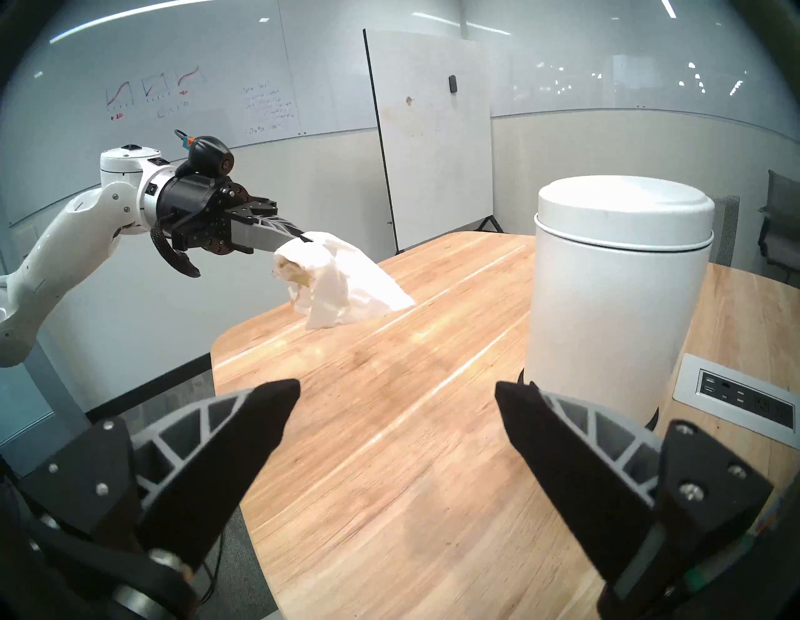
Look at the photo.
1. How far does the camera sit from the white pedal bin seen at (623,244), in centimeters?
21.5 centimeters
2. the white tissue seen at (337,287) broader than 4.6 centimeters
yes
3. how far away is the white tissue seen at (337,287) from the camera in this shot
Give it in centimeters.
28.4 centimeters
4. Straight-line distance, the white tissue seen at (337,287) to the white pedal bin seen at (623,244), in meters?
0.243 meters
